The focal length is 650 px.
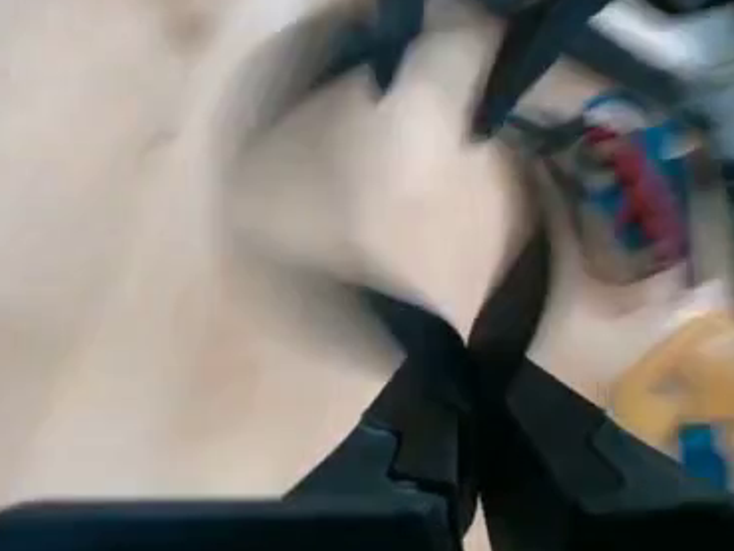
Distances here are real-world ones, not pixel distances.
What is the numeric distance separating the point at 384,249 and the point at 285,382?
0.110 meters

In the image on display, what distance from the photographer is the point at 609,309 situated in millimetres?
460

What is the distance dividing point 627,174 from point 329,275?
0.282 meters

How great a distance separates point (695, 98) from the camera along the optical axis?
0.667m

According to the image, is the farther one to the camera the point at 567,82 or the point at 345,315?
the point at 567,82

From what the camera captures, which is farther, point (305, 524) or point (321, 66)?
point (321, 66)

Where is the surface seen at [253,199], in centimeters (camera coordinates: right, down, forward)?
(-6.2, -4.2, 36.0)

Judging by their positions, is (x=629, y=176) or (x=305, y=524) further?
(x=629, y=176)

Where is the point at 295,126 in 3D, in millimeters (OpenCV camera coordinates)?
(-44, -93, 402)

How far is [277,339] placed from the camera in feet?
1.070

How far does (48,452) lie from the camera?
25.7 centimetres

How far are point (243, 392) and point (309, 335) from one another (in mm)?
48

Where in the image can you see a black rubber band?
[536, 201]

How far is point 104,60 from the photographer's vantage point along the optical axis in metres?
0.358

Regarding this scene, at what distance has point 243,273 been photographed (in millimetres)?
335

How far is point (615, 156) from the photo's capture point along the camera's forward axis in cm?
51.0

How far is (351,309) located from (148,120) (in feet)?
0.495

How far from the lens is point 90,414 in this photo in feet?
0.885
